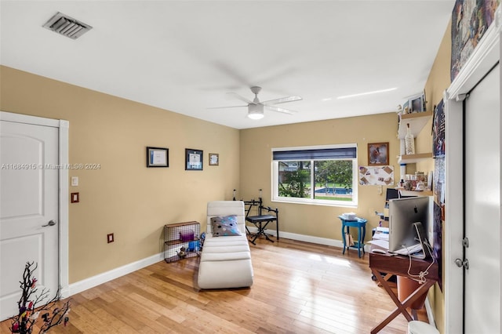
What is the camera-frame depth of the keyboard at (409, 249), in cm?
198.2
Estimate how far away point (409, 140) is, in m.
2.256
